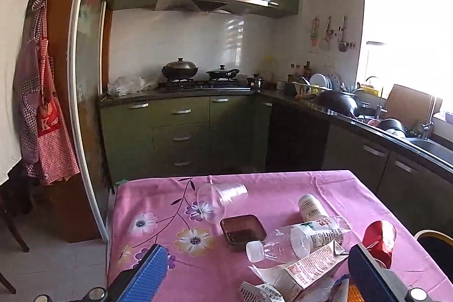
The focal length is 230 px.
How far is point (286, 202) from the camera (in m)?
0.511
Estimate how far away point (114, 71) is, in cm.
155.5
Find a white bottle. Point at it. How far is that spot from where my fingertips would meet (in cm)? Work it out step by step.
Where the fingertips would meet: at (256, 244), depth: about 13.1 cm
White bottle: at (311, 208), depth: about 42.1 cm
Forward = object depth - fingertip depth = 42.1 - 13.1 = 29.0 cm
Right of the fingertips: about 10.3 cm
Down from the fingertips: about 1.0 cm
Straight-line distance = sqrt(forward^2 + right^2 + down^2) = sqrt(29.0^2 + 10.3^2 + 1.0^2) = 30.8 cm
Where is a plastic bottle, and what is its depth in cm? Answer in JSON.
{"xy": [290, 243], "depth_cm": 37.5}
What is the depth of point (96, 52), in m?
1.142
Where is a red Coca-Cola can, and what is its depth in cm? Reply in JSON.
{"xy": [380, 233], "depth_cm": 33.0}
